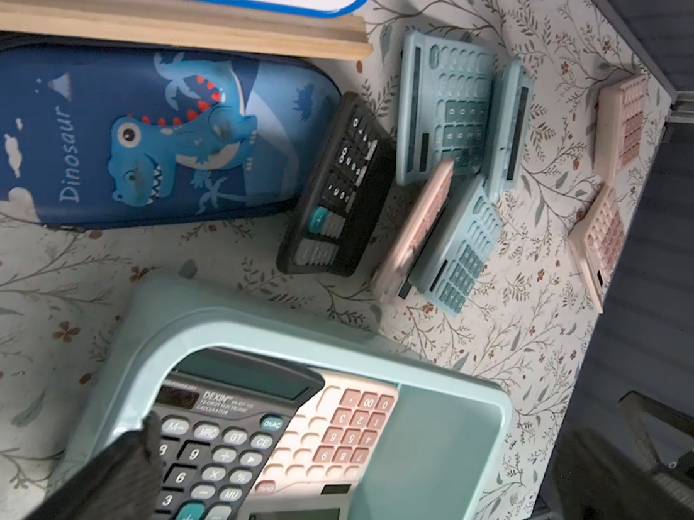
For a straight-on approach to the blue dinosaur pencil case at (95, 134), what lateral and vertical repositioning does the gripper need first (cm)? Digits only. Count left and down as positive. +14.2, -1.7
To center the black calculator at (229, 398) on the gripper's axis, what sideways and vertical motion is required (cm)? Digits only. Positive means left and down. +7.9, +13.8
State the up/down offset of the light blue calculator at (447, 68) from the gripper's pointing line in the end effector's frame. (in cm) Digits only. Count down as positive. -2.2
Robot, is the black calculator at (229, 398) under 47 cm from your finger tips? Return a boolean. true
